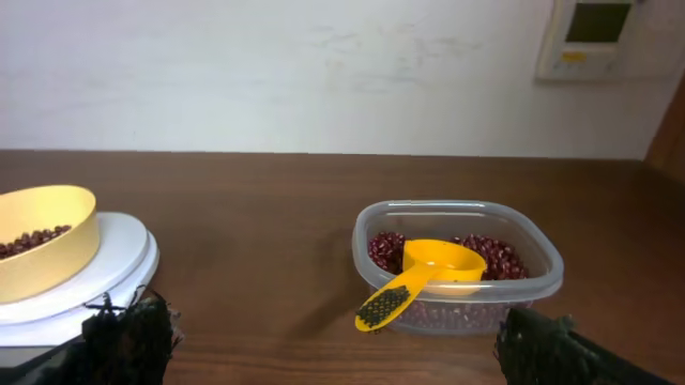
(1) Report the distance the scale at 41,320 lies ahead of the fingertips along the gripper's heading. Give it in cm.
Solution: Around 13.1cm to go.
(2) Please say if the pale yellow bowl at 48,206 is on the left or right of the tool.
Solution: Left, judging by the image.
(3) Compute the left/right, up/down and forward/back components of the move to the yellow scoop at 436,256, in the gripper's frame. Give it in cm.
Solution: Move the gripper 8.2cm to the right, 10.2cm down and 17.7cm forward.
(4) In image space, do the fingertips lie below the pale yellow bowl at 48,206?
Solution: Yes.
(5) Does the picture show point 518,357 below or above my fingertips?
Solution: In the picture, point 518,357 is below the fingertips.
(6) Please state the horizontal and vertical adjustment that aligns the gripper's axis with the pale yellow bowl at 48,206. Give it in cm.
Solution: Move 28.8cm to the left and 8.3cm down.
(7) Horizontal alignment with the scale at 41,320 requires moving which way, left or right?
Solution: Left, judging by the image.
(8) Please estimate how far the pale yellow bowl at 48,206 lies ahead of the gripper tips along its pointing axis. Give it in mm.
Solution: Close to 228mm.
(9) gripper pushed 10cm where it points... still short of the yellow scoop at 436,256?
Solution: yes
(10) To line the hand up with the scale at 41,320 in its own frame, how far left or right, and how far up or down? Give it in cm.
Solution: The alignment correction needed for the scale at 41,320 in the gripper frame is 23.5cm to the left and 13.3cm down.
